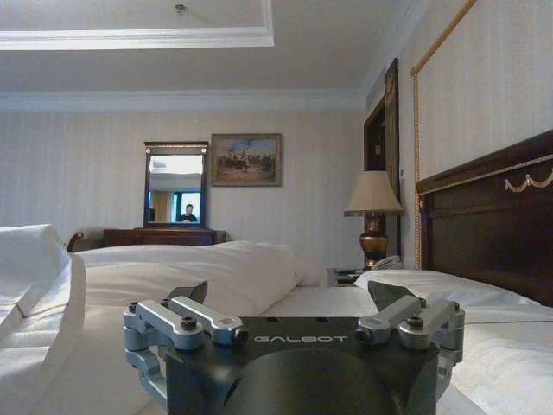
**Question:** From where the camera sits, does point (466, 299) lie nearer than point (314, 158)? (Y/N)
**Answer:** Y

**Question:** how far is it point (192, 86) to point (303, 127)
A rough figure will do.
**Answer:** 4 feet

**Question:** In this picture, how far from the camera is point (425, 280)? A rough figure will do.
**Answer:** 4 feet

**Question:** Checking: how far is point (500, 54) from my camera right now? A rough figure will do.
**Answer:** 4 feet

